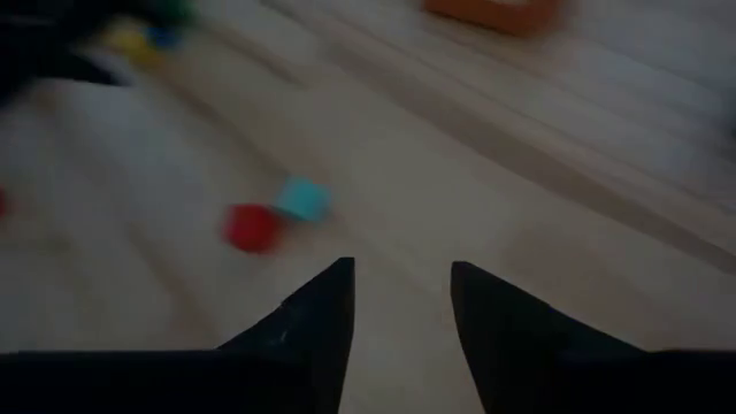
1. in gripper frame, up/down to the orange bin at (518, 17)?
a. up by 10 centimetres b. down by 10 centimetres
a.
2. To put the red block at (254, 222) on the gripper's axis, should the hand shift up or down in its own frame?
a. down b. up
a.
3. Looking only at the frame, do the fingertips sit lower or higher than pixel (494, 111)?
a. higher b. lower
b.
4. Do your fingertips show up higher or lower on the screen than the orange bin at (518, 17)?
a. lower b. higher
a.
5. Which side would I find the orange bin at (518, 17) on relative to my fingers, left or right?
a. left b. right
b.
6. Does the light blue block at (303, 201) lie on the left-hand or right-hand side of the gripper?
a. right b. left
b.
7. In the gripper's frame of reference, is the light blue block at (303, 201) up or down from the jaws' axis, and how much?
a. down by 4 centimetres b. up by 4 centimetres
a.
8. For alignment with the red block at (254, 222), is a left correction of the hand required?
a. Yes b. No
a.
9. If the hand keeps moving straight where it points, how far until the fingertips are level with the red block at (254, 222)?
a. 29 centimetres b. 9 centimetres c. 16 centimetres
c.
